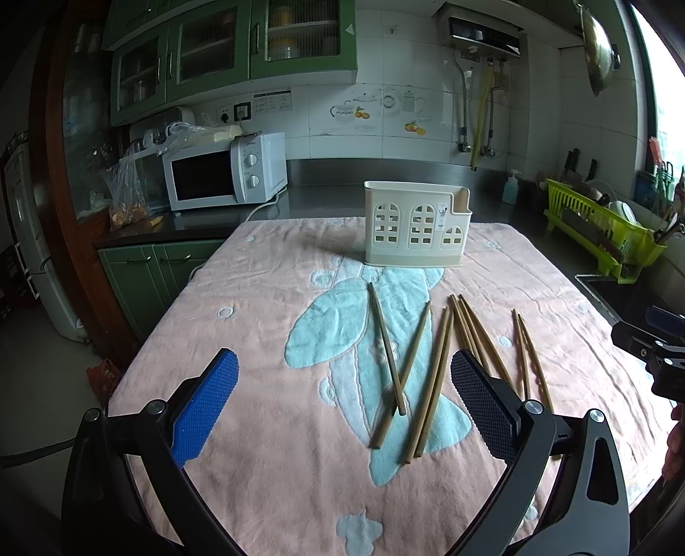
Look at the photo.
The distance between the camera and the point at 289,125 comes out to 1.04 meters.
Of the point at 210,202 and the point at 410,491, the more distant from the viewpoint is the point at 210,202.
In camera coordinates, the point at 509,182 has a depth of 0.98 meters.
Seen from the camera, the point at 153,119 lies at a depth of 0.81 meters.
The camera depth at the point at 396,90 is 0.95 meters.
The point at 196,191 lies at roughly 0.85 meters from the camera.
